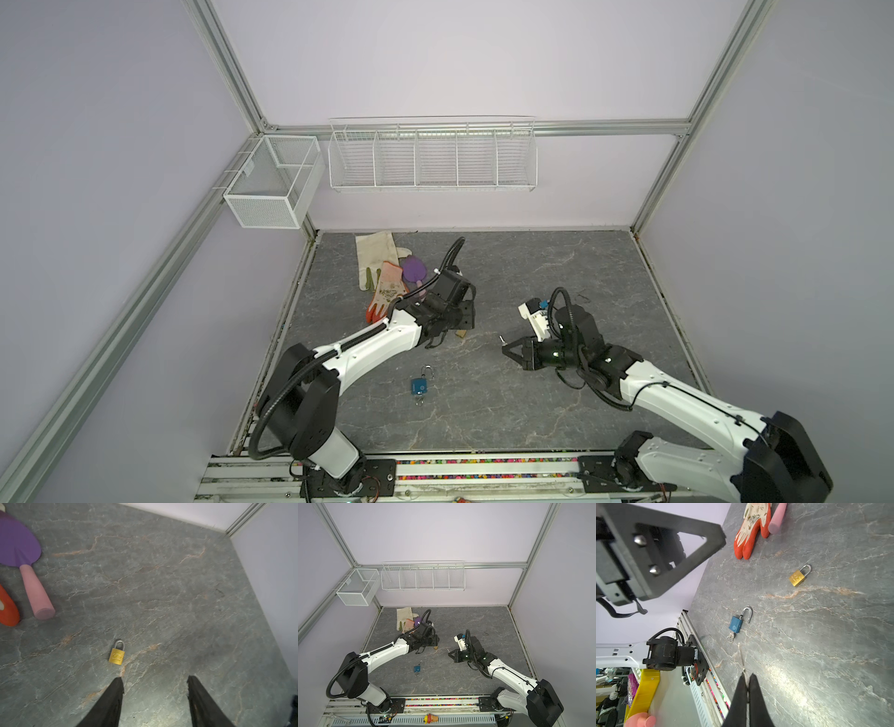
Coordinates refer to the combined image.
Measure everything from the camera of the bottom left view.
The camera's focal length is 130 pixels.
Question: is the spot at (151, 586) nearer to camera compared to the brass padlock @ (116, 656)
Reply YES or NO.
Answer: NO.

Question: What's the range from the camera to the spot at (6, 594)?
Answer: Roughly 0.207 meters.

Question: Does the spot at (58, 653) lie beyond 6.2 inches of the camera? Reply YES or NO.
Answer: YES.

